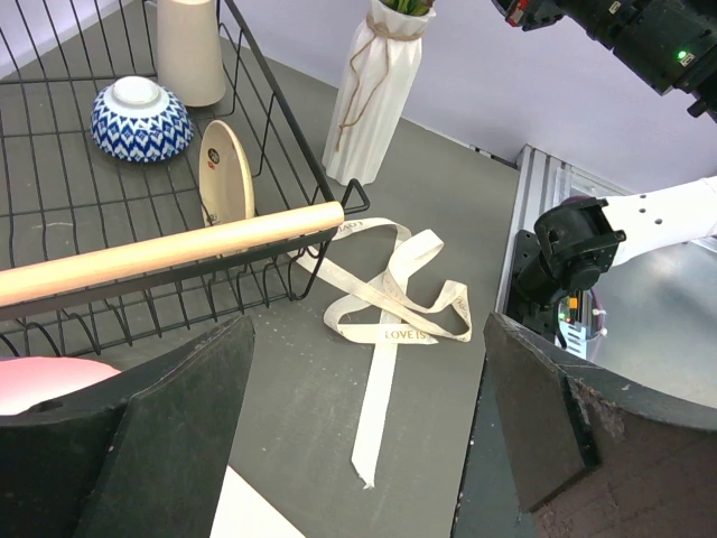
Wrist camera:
Operator: Which direction, right or left in the image, do you nudge the ribbed white vase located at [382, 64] to move it nearer the wooden handle?
A: left
B: right
Robot: A
Operator: Swinging the camera right or left: which one points it more away from the small plate located at [225, 174]?
A: left
B: right
Robot: B
Operator: To slide the wooden handle toward the ribbed white vase, which way should I push it, left or right, from the camera's view?
A: left
B: right
Robot: B
Operator: If a ripple spread out evenly in all directions from the camera, which object would it pass first, the wooden handle or the ribbed white vase?
A: the ribbed white vase
B: the wooden handle
Robot: B
